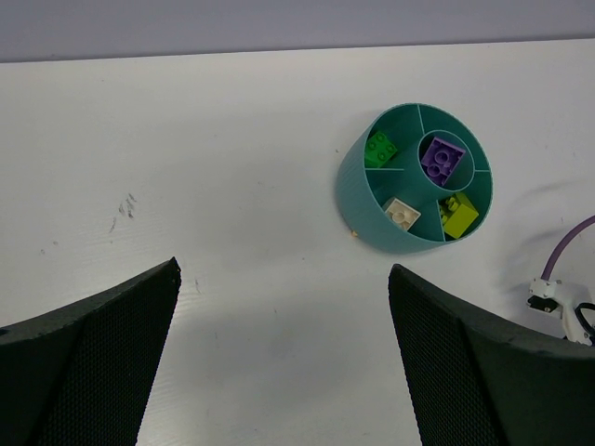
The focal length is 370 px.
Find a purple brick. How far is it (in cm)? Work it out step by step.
Location: (441, 160)
Edges: (426, 152), (454, 169)
Apparent size = sqrt((454 - 426)^2 + (169 - 152)^2) = 33 px
Real size ≈ 3.1 cm
Depth = focal length * real size / apparent size = 370 * 3.1 / 33 = 34.8 cm
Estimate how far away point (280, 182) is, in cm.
41.1
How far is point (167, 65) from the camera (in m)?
0.409
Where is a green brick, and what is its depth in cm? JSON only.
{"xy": [378, 150], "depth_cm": 40.0}
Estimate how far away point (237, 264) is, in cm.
37.6
